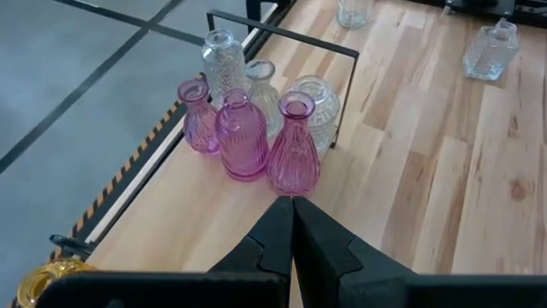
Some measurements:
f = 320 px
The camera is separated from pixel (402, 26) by 65.7 cm.
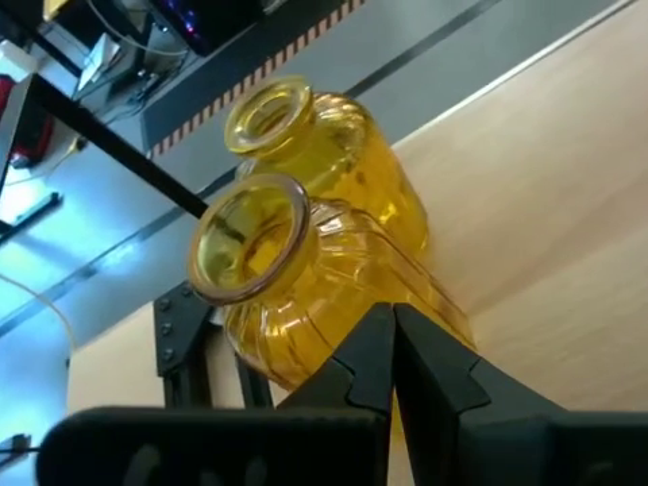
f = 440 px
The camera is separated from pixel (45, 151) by 284.1 cm.
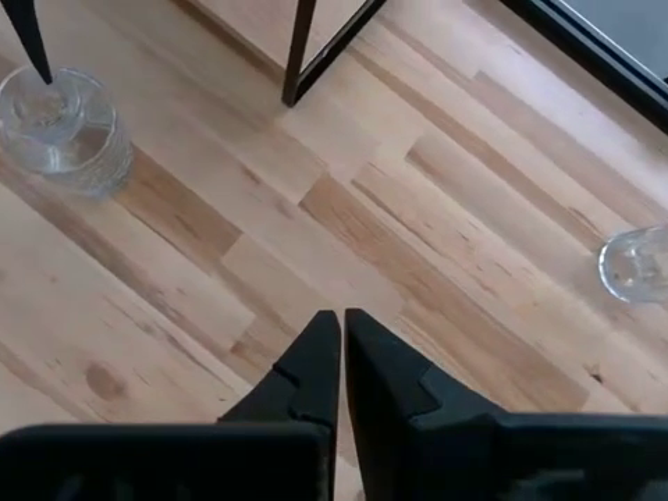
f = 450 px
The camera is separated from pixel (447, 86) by 40.8 cm.
